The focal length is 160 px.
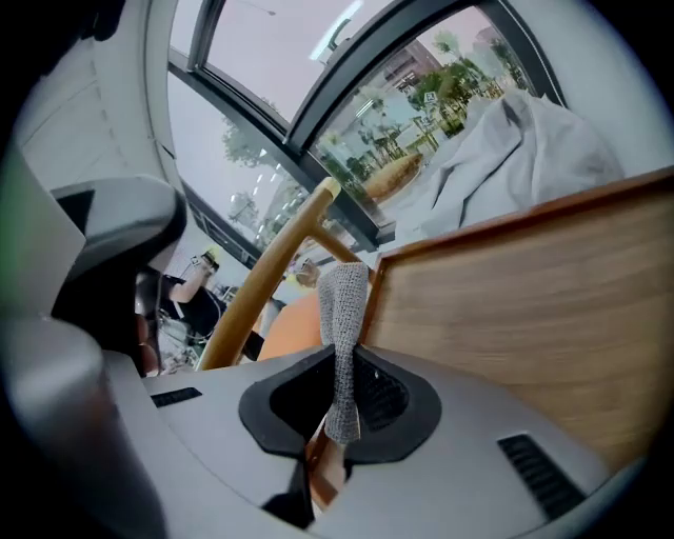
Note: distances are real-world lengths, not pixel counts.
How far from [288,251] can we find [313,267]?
109.6 centimetres

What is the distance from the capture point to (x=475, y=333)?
9.4cm

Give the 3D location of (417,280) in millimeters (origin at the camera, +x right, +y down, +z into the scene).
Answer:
(80, 14, 166)

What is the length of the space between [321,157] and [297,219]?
27.48 inches

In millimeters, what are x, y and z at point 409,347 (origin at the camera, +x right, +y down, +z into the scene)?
(58, 72, 128)

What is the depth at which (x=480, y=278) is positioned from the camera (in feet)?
0.369

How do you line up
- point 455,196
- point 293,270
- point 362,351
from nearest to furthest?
1. point 362,351
2. point 455,196
3. point 293,270

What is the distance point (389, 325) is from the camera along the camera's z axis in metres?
0.159

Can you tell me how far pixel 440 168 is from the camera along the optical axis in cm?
39.8

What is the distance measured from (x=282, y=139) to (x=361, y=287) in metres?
0.772

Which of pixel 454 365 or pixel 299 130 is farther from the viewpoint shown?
pixel 299 130

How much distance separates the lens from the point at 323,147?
24.84 inches

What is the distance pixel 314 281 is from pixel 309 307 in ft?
1.935

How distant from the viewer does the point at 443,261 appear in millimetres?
152

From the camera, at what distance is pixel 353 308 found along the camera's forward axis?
0.105 metres

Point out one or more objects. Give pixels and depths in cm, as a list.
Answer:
- narrow grey woven cloth (343, 310): 10.5 cm

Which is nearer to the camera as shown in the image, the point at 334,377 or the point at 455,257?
the point at 334,377

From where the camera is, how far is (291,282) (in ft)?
3.951
